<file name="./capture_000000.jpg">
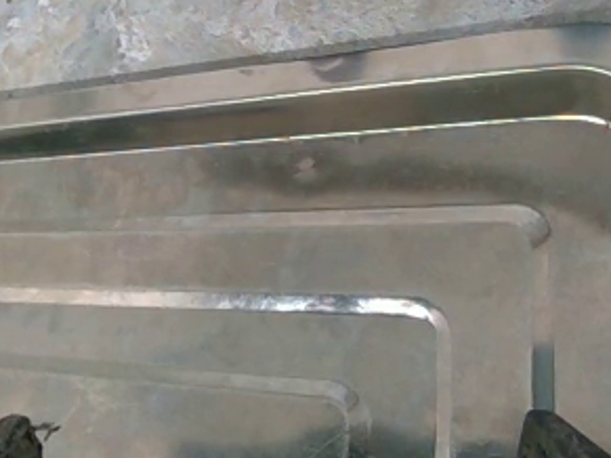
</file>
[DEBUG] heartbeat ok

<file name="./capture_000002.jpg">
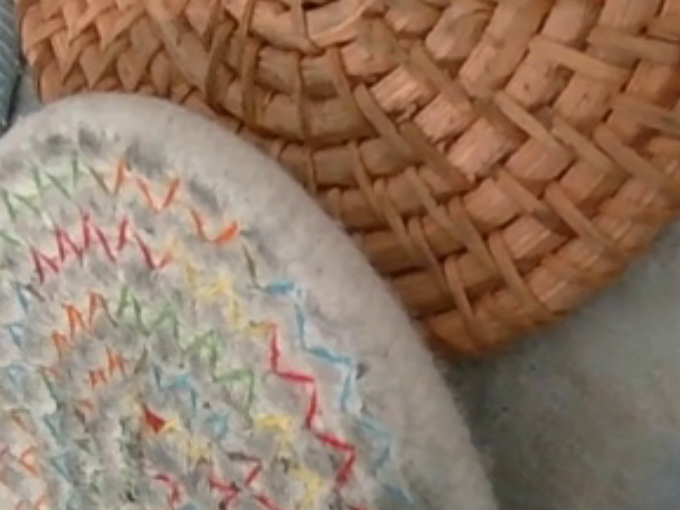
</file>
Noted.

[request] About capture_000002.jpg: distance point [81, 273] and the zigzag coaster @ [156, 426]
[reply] 2.2 cm
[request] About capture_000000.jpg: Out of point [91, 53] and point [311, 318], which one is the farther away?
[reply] point [91, 53]
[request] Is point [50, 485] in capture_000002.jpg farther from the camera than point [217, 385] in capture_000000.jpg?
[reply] no
